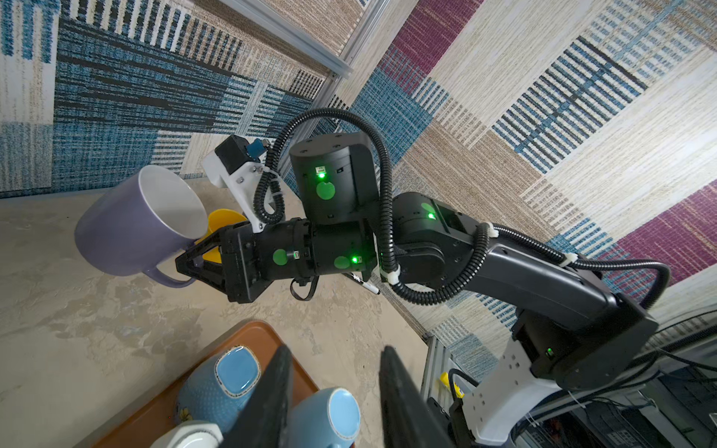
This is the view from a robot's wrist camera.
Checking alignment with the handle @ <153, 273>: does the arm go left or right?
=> left
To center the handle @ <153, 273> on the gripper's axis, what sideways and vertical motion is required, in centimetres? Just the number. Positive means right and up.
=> -20.9, -9.0
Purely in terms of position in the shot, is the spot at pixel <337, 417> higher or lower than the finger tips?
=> lower
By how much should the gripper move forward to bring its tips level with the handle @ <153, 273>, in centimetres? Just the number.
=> 16.4
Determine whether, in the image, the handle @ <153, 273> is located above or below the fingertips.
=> above
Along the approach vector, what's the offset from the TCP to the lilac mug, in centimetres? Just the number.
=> 14.7
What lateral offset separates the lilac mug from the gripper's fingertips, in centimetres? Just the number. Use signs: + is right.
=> -17.8
